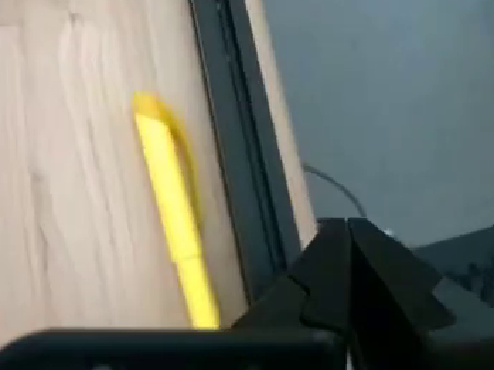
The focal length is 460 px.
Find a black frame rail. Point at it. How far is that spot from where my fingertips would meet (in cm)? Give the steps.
Where the fingertips would meet: at (345, 235), depth ≈ 10.9 cm
Black frame rail: at (224, 112), depth ≈ 17.1 cm
Ahead = object depth − fingertip depth = 17.1 − 10.9 = 6.2 cm
Right of the fingertips ≈ -3.9 cm
Down from the fingertips ≈ -3.5 cm
Distance = √(ahead² + right² + down²) = √(6.2² + (-3.9)² + (-3.5)²) = 8.1 cm
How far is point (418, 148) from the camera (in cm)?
103.7
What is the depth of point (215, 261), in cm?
16.6
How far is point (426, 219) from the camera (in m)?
0.990
